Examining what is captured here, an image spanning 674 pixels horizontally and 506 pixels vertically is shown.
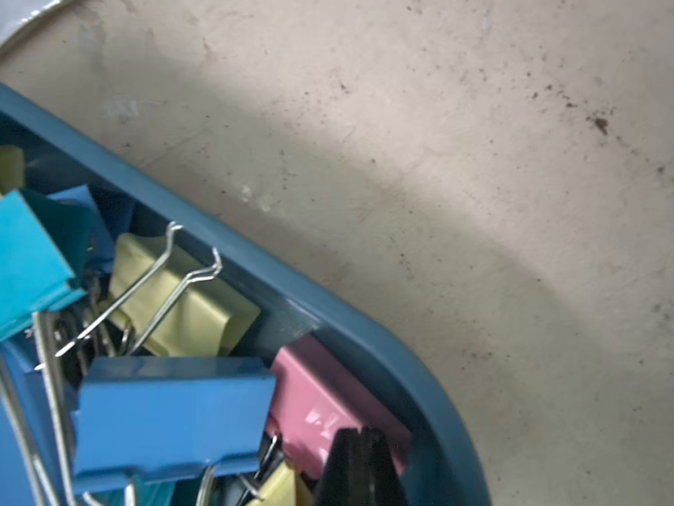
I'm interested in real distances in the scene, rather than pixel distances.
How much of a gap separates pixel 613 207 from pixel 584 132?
0.03 m

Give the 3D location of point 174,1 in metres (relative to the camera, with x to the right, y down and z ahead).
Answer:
(-0.075, -0.108, 0.176)

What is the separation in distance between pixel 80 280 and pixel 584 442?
0.17m

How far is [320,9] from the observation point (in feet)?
0.53

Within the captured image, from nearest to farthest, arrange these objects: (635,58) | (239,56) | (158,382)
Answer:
(158,382) < (635,58) < (239,56)

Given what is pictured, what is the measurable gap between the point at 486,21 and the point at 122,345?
0.18m

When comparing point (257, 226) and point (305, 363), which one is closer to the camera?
point (305, 363)

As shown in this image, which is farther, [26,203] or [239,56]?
[239,56]

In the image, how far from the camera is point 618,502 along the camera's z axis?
125 millimetres

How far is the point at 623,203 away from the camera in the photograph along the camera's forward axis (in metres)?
0.13

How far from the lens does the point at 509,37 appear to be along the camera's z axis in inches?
5.61

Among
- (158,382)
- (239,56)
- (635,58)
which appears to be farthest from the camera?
(239,56)

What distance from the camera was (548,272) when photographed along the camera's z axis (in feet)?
0.44

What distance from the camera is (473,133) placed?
0.470ft

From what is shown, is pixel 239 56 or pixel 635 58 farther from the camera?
pixel 239 56

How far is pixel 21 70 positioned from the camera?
0.628ft

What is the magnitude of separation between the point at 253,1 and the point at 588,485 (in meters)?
0.22

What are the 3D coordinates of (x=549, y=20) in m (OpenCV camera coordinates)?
(0.082, -0.084, 0.140)

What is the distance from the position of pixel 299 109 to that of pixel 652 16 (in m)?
0.14

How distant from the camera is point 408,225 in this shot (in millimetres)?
146

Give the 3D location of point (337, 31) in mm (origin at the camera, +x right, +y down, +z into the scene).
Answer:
(0, -88, 158)

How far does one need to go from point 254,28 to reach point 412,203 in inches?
3.98

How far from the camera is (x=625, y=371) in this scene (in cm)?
12.7
